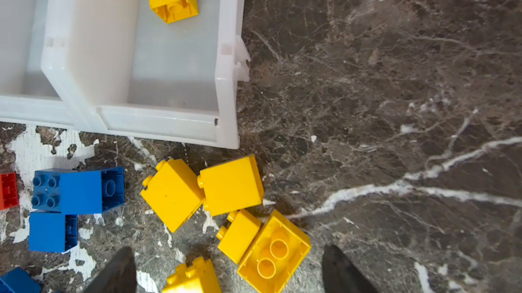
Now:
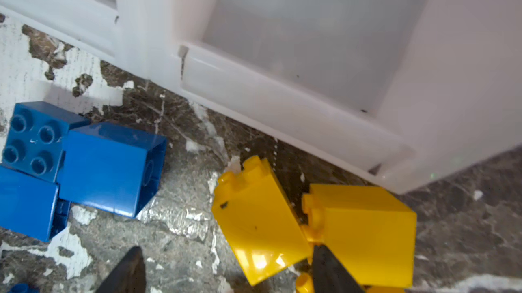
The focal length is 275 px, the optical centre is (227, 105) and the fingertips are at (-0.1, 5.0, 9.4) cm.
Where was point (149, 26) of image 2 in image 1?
[78, 104]
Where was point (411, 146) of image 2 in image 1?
[218, 118]
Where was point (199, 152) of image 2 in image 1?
[143, 168]
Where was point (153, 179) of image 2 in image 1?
[117, 194]
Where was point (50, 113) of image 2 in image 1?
[55, 171]
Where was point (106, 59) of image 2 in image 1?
[80, 130]
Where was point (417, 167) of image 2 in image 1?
[223, 127]
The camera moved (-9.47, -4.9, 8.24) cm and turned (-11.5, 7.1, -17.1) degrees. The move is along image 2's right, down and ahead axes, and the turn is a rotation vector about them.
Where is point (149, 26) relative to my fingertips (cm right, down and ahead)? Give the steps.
Same point in image 1: (78, 104)
Lens distortion: small
Corrected for the turn = (78, 104) rotated by (11.5, -7.1, 17.1) degrees = (40, -9)
Shift in x = 40 - 149 = -109 px
Pixels from centre = 40 - 227 = -187 px
Depth = (focal length * move right - pixels from centre * move ahead) / shift = (275 * (-9.47) - (-187) * 8.24) / (-109) = (-2604.25 - (-1540.88)) / (-109) = -1063.37 / (-109) = 9.8 cm
Right of the camera ≈ -2.7 cm
Down from the camera ≈ -2.6 cm
From the fingertips = (right, down, depth) - fingertips = (-2.7, -2.6, 9.8) - (-0.1, 5.0, 9.4) = (-2.6, -7.6, 0.4) cm
Would the fingertips close on that exact spot? no
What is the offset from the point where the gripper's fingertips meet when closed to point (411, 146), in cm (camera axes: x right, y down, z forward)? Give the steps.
Same point in image 1: (218, 118)
Lens distortion: small
Corrected for the turn = (218, 118) rotated by (11.5, -7.1, 17.1) degrees = (188, 55)
Shift in x = 188 - 411 = -223 px
Pixels from centre = 188 - 227 = -39 px
Depth = (focal length * move right - pixels from centre * move ahead) / shift = (275 * (-9.47) - (-39) * 8.24) / (-223) = (-2604.25 - (-321.36)) / (-223) = -2282.89 / (-223) = 10.2 cm
Right of the camera = (x - centre x) * depth / focal length = (411 - 227) * 10.2 / 275 = 6.8 cm
Down from the camera = (y - centre y) * depth / focal length = (146 - 105) * 10.2 / 275 = 1.5 cm
From the fingertips = (right, down, depth) - fingertips = (6.8, 1.5, 10.2) - (-0.1, 5.0, 9.4) = (6.9, -3.5, 0.8) cm
Would the fingertips close on that exact spot? no
